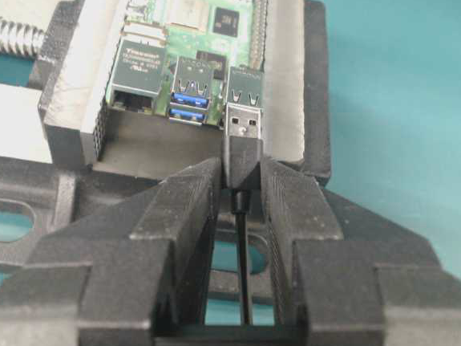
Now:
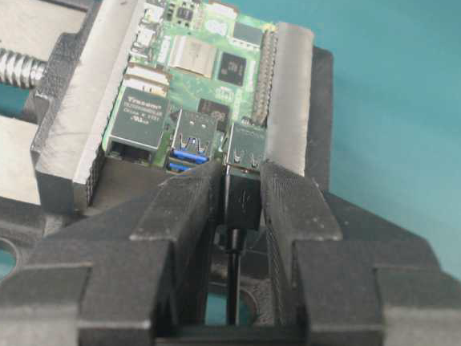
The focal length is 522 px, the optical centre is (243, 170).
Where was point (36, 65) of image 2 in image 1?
[37, 33]
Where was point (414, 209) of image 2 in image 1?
[419, 154]
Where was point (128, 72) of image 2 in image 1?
[125, 30]
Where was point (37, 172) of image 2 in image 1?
[45, 125]
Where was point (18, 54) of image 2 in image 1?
[18, 25]
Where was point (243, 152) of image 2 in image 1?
[241, 92]
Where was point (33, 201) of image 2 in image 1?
[45, 159]
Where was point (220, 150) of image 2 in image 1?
[220, 97]
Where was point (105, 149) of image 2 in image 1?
[109, 100]
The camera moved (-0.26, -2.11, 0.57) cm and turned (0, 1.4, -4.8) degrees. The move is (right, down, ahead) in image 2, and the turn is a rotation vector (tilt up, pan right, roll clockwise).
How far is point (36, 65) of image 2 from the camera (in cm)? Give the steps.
Match in image 1: (37, 33)
Lens distortion: small
With the camera's turn undone = (37, 33) rotated by (0, -1.4, 4.8) degrees = (34, 14)
Parallax in y = 14 - 65 = -51 px
Pixels from centre = 14 - 170 = -156 px
Depth = (focal length * move down - pixels from centre * move ahead) / parallax = (522 * (-2.11) - (-156) * 0.57) / (-51) = (-1101.42 - (-88.92)) / (-51) = -1012.5 / (-51) = 19.9 cm
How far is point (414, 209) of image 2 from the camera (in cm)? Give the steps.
Match in image 1: (419, 154)
Lens distortion: small
With the camera's turn undone = (419, 154) rotated by (0, -1.4, 4.8) degrees = (406, 168)
Parallax in y = 168 - 209 = -41 px
Pixels from centre = 168 - 170 = -2 px
Depth = (focal length * move down - pixels from centre * move ahead) / parallax = (522 * (-2.11) - (-2) * 0.57) / (-41) = (-1101.42 - (-1.14)) / (-41) = -1100.28 / (-41) = 26.8 cm
